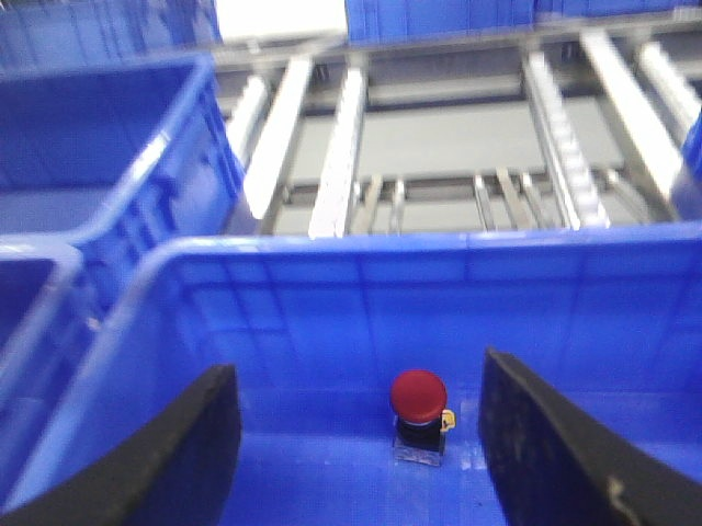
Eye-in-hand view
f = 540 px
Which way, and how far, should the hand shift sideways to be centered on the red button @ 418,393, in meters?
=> right 0.043
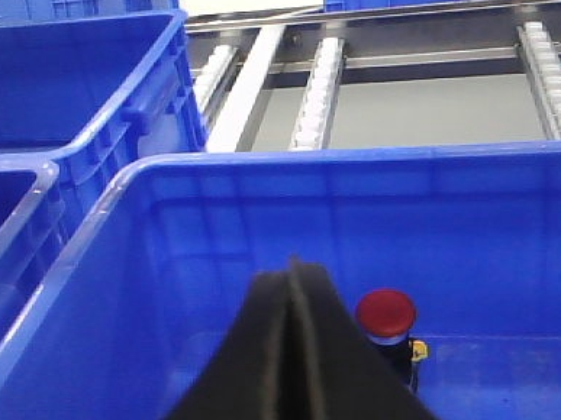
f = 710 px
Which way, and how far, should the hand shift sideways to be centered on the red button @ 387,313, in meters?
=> right 0.068
